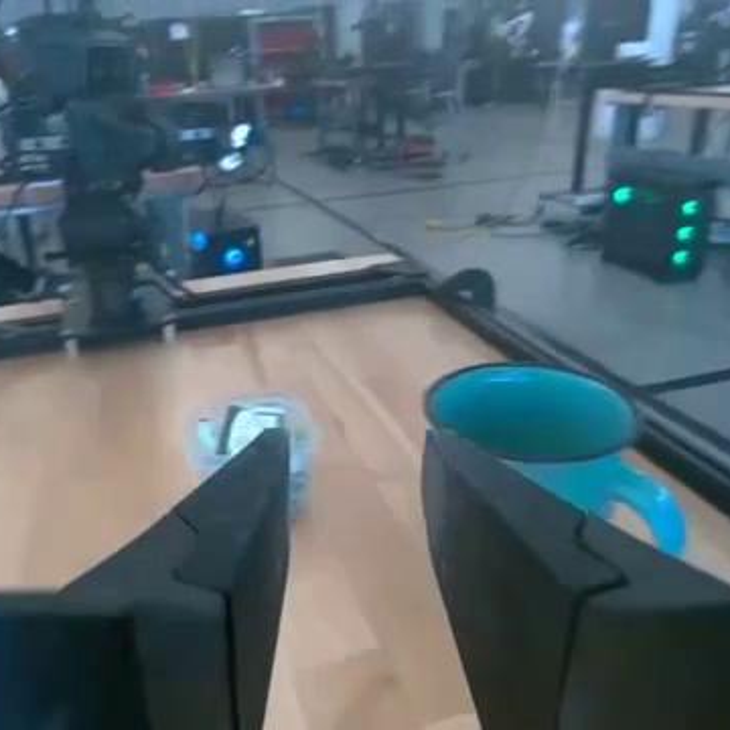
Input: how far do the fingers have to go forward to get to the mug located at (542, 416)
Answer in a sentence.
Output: The mug located at (542, 416) is 10.6 in ahead.
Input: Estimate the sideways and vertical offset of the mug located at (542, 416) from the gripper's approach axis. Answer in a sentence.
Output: The gripper should go 5.5 in to the right and 4.6 in down.
